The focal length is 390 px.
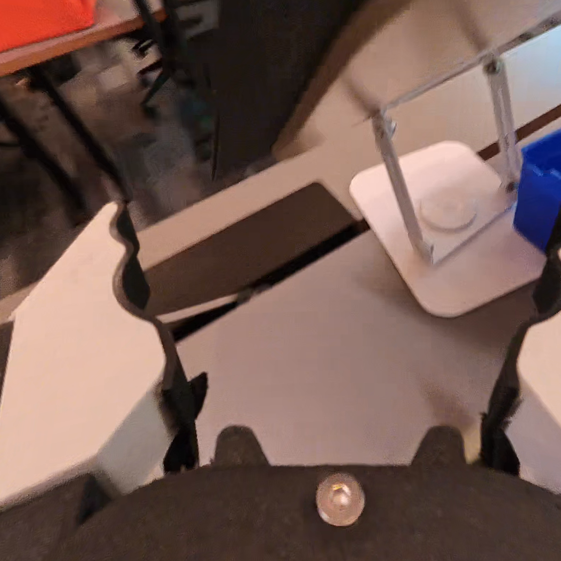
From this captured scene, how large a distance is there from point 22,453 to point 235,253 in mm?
406

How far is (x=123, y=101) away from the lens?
2.41m

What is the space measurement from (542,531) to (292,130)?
0.20 m

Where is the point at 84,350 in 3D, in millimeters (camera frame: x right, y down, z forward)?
(-35, 12, 82)

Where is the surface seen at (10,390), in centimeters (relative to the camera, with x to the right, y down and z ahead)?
(-4.4, 1.7, 7.8)

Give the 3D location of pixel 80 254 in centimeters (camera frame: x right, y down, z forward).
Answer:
(-4.8, -0.8, 10.6)

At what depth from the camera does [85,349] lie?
82mm

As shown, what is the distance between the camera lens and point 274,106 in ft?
0.52

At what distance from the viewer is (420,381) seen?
336 mm

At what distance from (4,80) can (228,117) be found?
3.58 meters

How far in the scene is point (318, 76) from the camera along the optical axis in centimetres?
14.0

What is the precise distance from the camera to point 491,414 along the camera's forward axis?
0.29 m

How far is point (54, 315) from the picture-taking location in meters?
0.09

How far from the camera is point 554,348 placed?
0.07 m

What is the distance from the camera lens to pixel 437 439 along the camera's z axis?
0.06 m
